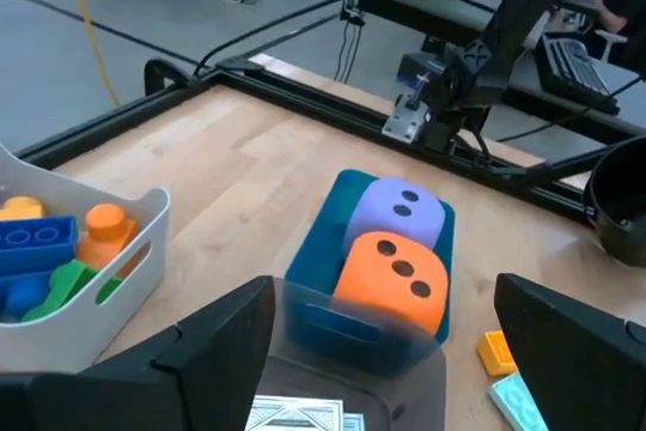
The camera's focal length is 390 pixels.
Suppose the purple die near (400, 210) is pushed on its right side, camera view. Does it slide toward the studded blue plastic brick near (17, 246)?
yes

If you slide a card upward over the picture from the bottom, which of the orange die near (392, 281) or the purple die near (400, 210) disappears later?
the purple die

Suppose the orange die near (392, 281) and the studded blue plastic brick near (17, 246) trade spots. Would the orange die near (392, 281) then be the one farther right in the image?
no

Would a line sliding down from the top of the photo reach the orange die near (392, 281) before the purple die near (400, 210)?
no

